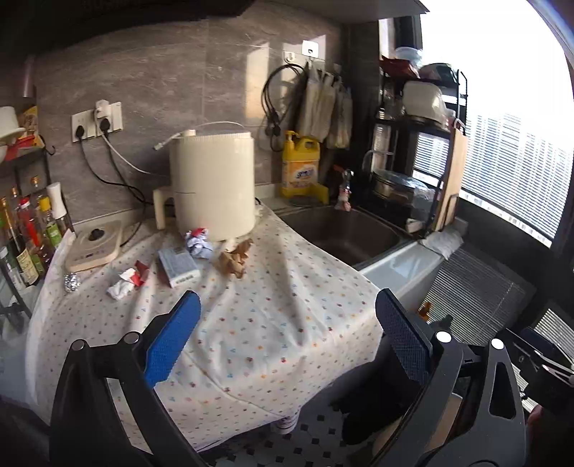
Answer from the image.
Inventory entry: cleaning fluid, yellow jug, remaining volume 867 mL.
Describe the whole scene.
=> A counter covered with a speckled white cloth holds several small crumpled items and a large white cylindrical container. Behind it are a grey tiled wall, a dark sink with a yellow jug beside it, and a rack of kitchenware near a bright window. Two dark gripper fingers reach into view from the bottom.
I need the actual distance from the dotted tablecloth at (272, 315) to the sink at (344, 233), not the on-screen one. Measure in cm. Number only.
=> 52.1
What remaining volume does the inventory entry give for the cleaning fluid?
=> The entry gives a remaining volume of 867 mL.
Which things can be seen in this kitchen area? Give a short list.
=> Speckled cloth, crumpled items, white container, yellow jug, sink, bottles, shelf rack, gripper fingers
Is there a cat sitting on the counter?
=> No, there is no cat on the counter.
I'd like the distance from the camera to the dotted tablecloth at (272, 315). Measure in cm. Number only.
=> 33.7
